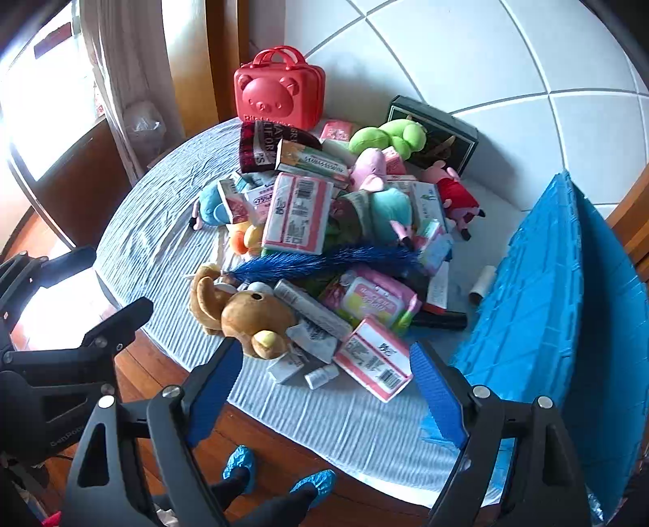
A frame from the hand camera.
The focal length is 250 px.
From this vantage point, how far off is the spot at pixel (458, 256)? The spot at pixel (458, 256) sits about 53.2 centimeters away.
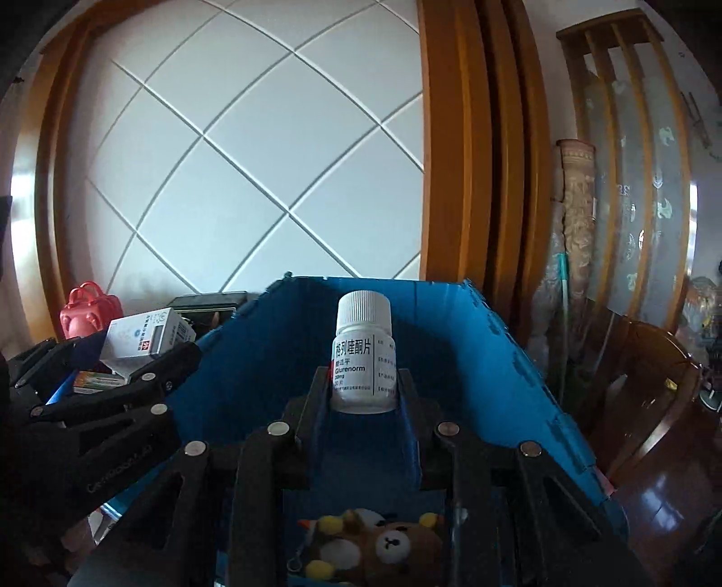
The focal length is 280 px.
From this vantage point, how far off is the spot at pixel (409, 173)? The spot at pixel (409, 173) sits about 84.2 centimeters away.
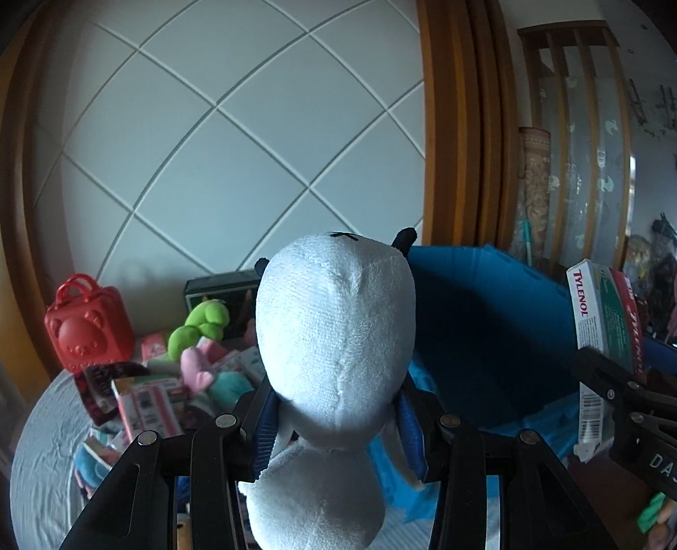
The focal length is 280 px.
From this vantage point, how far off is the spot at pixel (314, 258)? The spot at pixel (314, 258) sits about 8.9 centimeters away.
